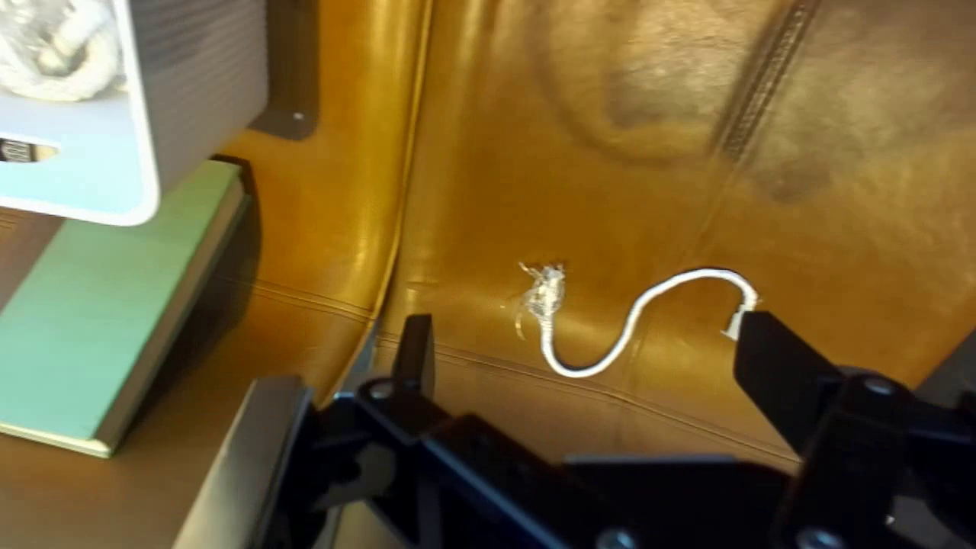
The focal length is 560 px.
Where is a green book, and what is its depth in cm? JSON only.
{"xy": [115, 305], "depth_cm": 37.7}
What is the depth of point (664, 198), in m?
0.40
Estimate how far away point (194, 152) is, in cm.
31.3
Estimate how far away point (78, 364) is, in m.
0.36
